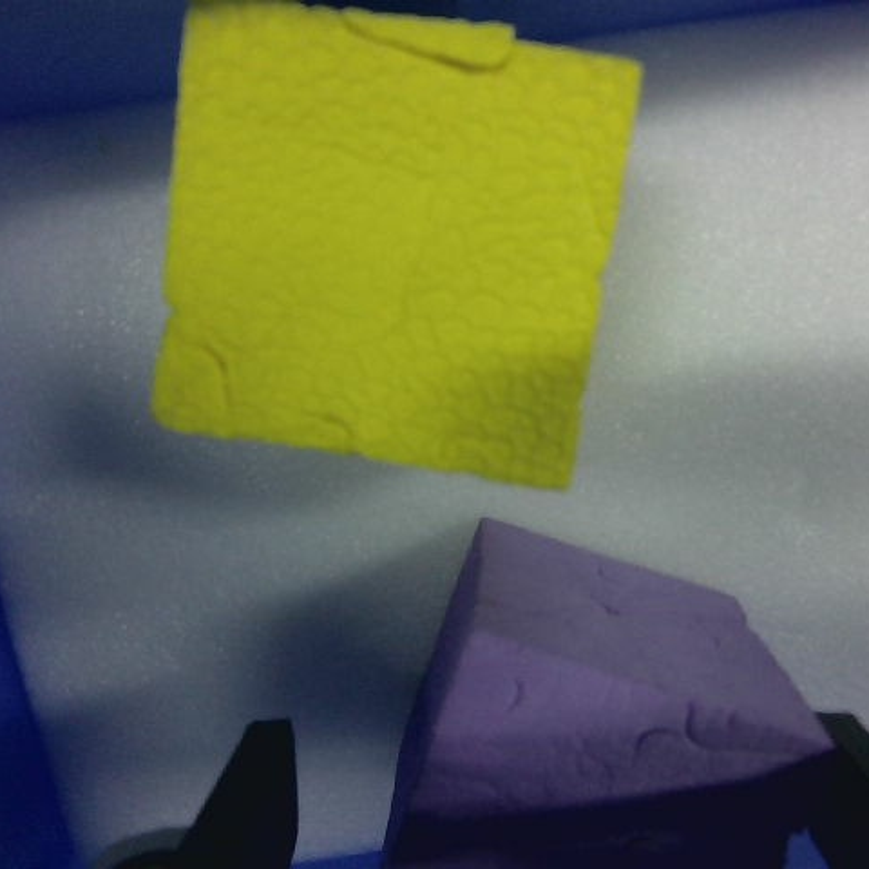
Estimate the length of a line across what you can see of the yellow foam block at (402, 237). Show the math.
Real size ≈ 5.8 cm
Edges: (172, 202), (602, 268)
Size in pixels = √((602 - 172)² + (268 - 202)²) = 435 px
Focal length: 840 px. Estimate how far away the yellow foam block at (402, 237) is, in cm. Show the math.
Depth = focal length × real size / size in pixels = 840 × 5.8 / 435 = 11.2 cm
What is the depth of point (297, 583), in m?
0.185
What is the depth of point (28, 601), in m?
0.184
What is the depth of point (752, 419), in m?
0.180
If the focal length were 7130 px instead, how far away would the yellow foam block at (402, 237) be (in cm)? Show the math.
Depth = focal length × real size / size in pixels = 7130 × 5.8 / 435 = 95.1 cm
